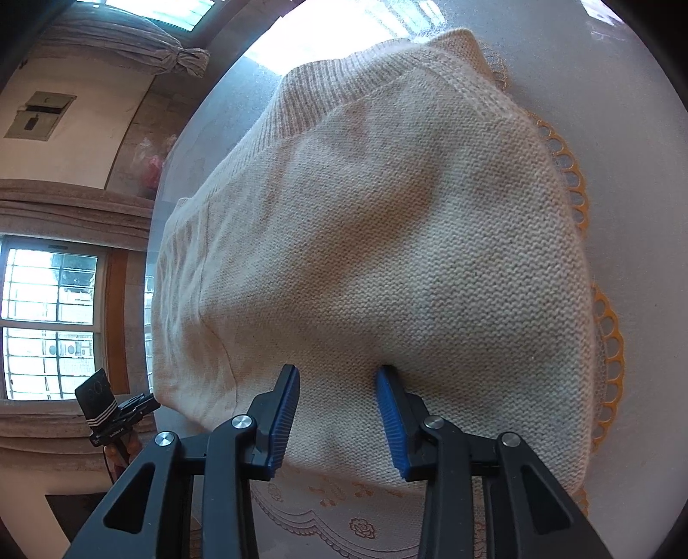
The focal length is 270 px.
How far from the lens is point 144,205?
1.206 m
